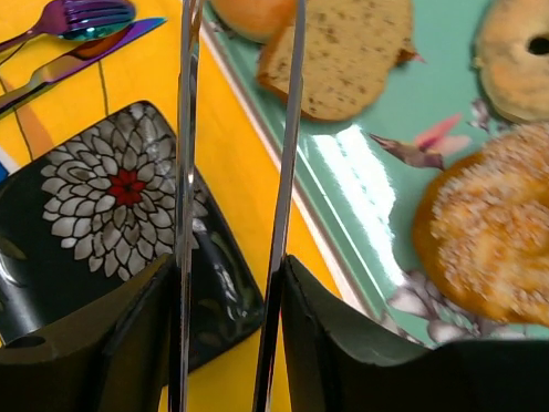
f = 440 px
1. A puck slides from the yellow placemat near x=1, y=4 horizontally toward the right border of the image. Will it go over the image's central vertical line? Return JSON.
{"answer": "yes"}
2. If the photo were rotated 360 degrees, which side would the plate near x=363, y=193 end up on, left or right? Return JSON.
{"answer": "right"}
